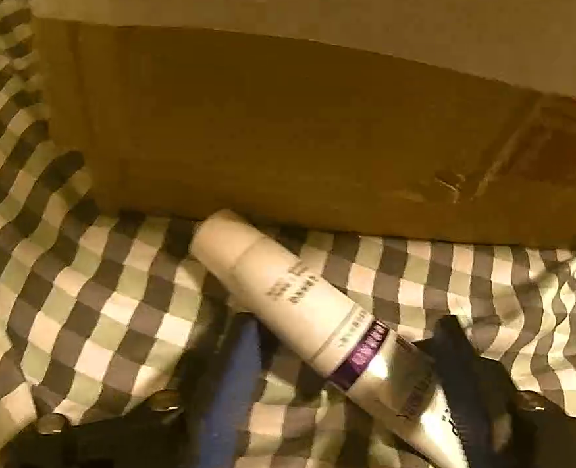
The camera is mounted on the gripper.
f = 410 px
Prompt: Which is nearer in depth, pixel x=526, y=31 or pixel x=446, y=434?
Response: pixel x=526, y=31

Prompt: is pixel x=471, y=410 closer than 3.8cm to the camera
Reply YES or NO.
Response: NO

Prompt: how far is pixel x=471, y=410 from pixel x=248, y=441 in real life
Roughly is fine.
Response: 6cm

